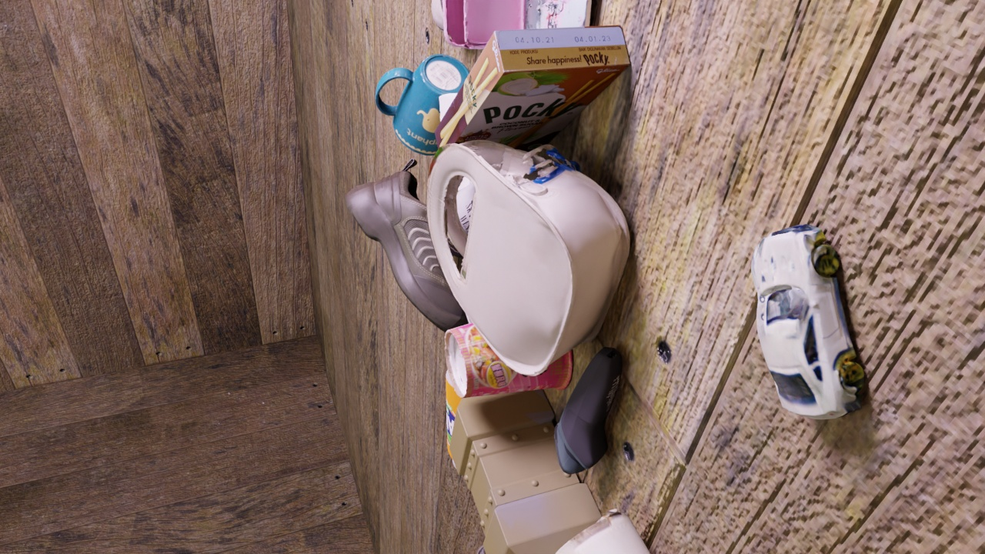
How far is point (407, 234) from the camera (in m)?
0.887
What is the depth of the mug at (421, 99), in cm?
85.2
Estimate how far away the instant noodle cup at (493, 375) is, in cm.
72.3
